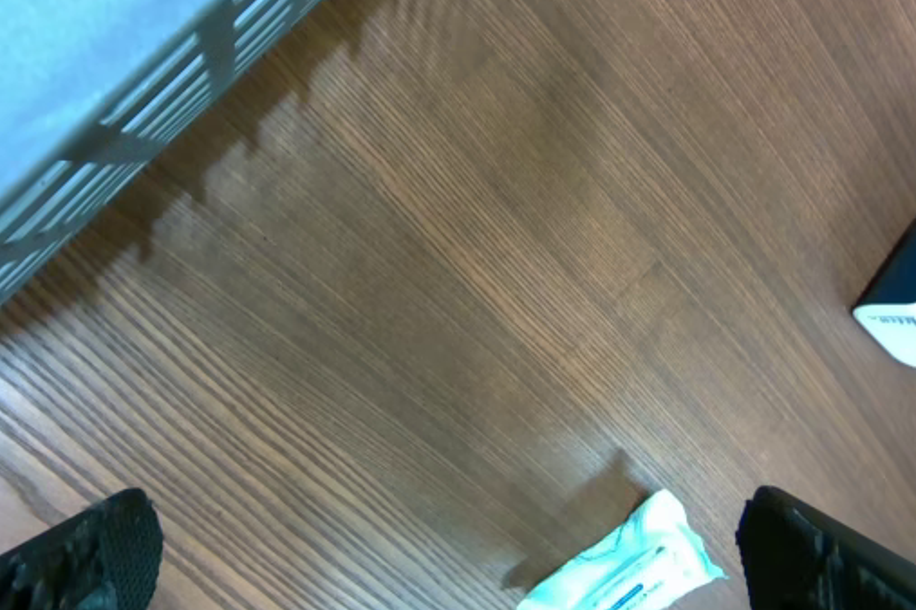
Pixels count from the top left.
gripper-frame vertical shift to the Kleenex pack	25.1 centimetres down
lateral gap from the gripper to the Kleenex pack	12.8 centimetres right
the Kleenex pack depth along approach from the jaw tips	20.5 centimetres
